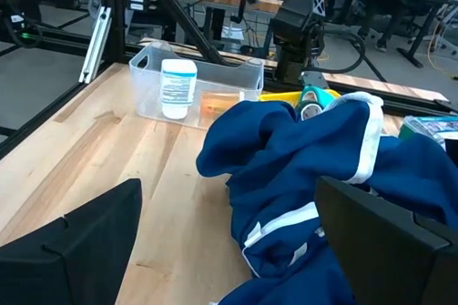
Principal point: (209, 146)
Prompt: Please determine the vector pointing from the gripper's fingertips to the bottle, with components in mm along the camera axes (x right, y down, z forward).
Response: (-52, -125, 306)

